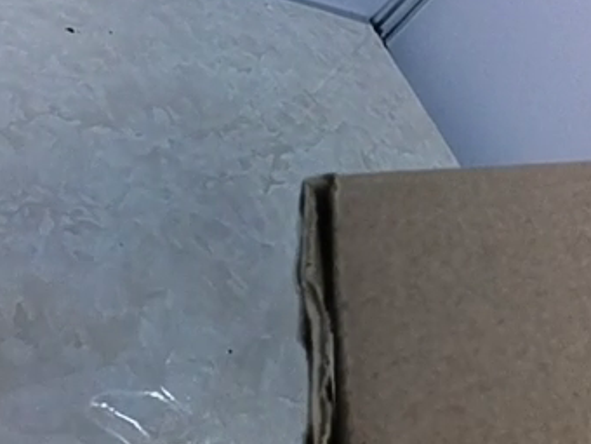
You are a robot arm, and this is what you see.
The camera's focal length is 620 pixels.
Input: How far away from the viewer does the surface at (358, 199) sit in mm? No need to be exact. Leave out the unit.
Output: 71
Input: Depth reading at the surface at (103, 375) in mm? No need to be exact. Leave out the unit.
Output: 305
Input: in the picture how much farther away the surface at (33, 342) is than the surface at (518, 359)
(in mm) No need to be exact. Leave out the unit.
Output: 238
Input: What's the distance from my viewpoint to the surface at (543, 131) in mm? No need to be exact. Leave out the unit.
Output: 700
